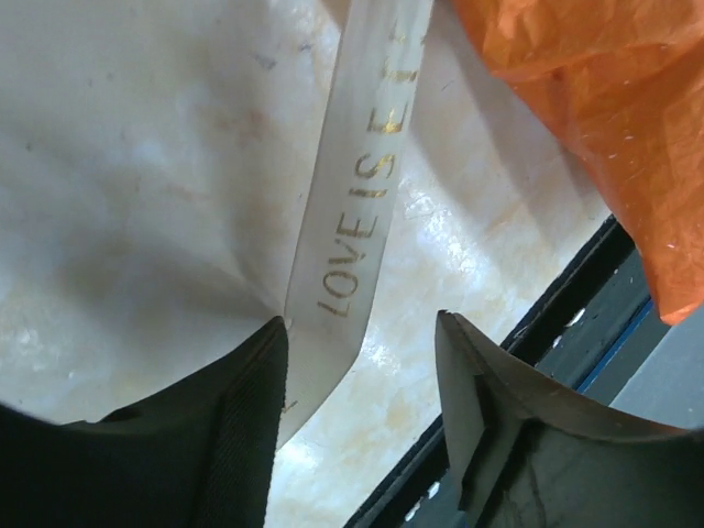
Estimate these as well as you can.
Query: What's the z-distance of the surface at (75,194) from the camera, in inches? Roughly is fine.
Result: 4
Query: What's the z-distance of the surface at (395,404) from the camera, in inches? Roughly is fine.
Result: 8
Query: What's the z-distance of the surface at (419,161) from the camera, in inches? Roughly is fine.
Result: 6
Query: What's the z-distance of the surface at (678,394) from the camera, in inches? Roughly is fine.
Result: 17
